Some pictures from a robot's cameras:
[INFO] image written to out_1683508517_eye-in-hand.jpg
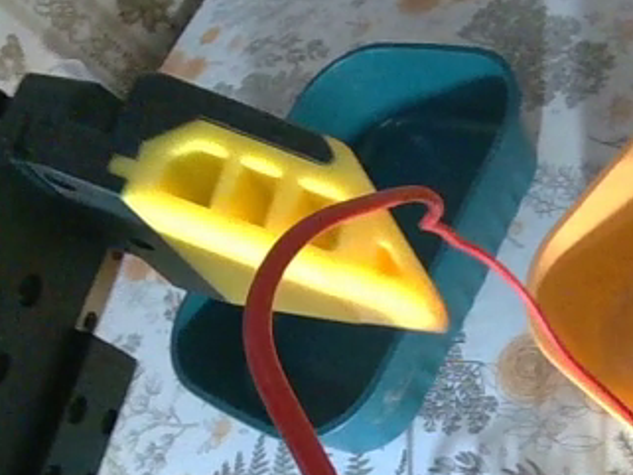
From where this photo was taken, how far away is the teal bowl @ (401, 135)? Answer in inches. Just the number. 20.8
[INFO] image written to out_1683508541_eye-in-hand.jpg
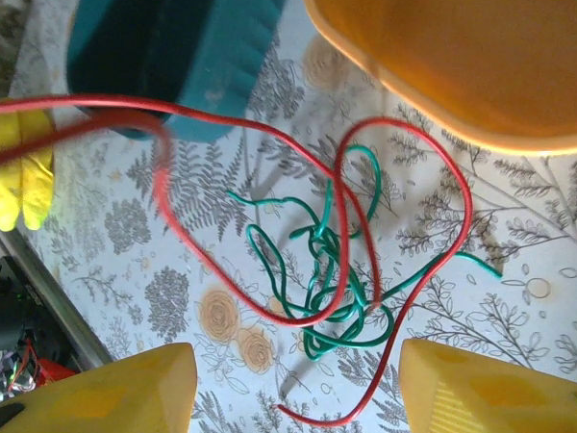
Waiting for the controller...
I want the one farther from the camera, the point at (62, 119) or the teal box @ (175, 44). point at (62, 119)
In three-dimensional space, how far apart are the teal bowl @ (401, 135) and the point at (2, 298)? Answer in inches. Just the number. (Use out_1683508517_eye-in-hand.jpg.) 16.0
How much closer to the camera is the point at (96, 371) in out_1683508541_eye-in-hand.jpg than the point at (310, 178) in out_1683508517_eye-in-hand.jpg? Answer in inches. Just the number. 2.7
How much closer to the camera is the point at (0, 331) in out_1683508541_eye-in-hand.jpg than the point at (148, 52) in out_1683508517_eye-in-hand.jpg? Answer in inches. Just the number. 17.9
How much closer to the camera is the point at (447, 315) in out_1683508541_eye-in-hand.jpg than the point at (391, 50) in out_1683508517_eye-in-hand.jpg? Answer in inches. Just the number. 11.6
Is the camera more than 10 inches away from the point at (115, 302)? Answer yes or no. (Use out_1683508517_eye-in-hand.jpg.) Yes
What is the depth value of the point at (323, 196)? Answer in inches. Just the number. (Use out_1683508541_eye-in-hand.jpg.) 9.2
